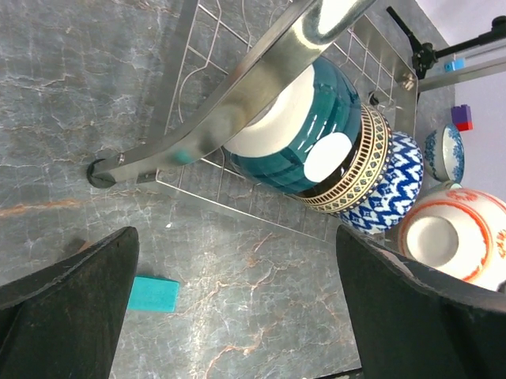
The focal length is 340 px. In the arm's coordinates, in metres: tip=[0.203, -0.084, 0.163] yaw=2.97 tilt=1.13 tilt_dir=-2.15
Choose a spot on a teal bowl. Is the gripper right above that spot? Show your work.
Teal bowl: pixel (311, 134)
Spot straight below the gripper: (107, 230)
Gap right in the image ≈ 0.087 m
Gap up in the image ≈ 0.063 m
Image right, in the arm's axes = (cos(yaw), sin(yaw)) = (cos(2.97), sin(2.97)) = (-0.985, 0.171)
Image up, in the arm's axes = (-sin(yaw), cos(yaw)) = (-0.171, -0.985)
Move = gap right × image right + gap up × image up = 0.087 × (-0.985, 0.171) + 0.063 × (-0.171, -0.985) = (-0.096, -0.047) m
Target = tip + move = (0.203, -0.084) + (-0.096, -0.047) = (0.107, -0.131) m
Distance to move = √((-0.096)² + (-0.047)²) = 0.107 m
Lined up (within 0.02 m)? 0.107 ≥ 0.02, so no
